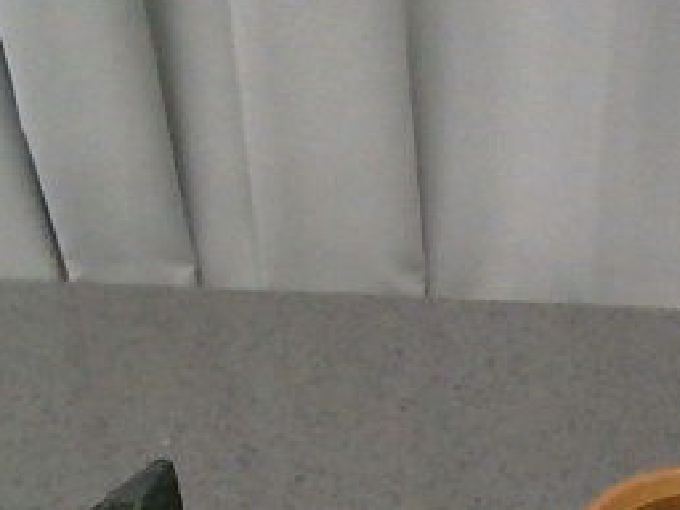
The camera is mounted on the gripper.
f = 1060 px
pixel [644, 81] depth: 537 millimeters
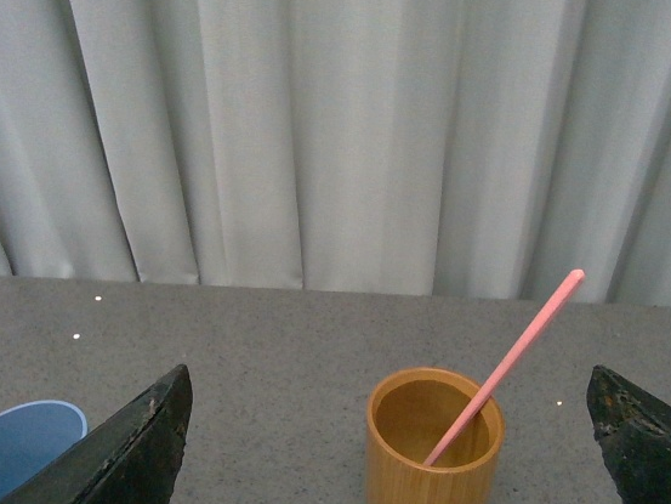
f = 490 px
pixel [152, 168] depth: 558 millimeters
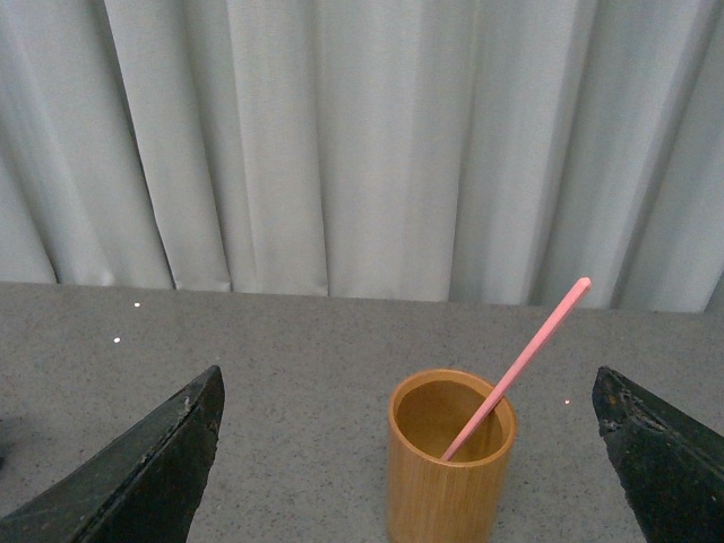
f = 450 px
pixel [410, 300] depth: 629 millimeters
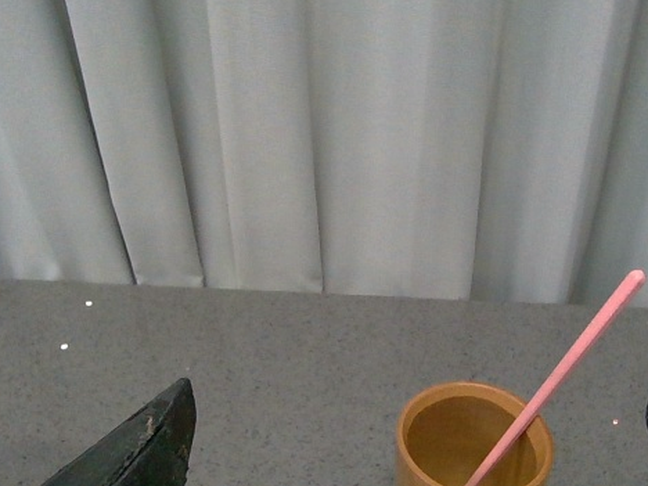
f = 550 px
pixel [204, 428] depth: 463 millimeters
